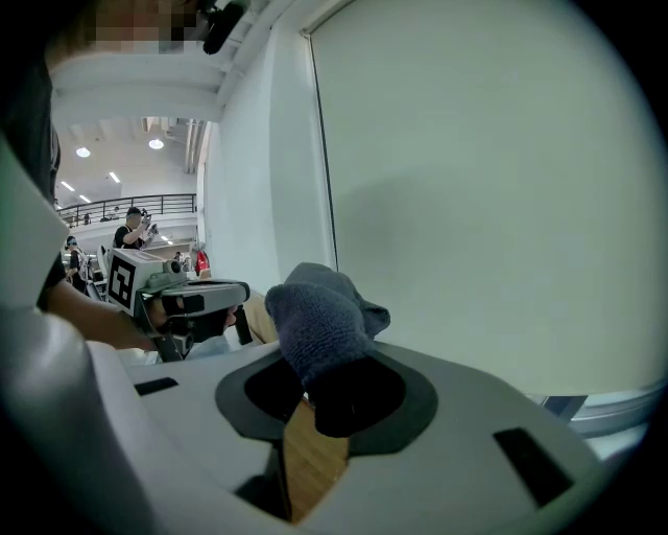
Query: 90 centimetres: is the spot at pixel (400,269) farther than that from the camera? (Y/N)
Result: N
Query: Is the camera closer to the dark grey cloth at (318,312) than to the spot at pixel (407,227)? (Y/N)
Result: Y
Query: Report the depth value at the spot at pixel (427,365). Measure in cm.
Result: 6.3 centimetres
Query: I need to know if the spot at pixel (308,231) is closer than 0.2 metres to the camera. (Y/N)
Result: N
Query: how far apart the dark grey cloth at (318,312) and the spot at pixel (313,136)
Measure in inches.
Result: 28.4 inches
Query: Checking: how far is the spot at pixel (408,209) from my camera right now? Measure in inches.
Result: 15.1 inches
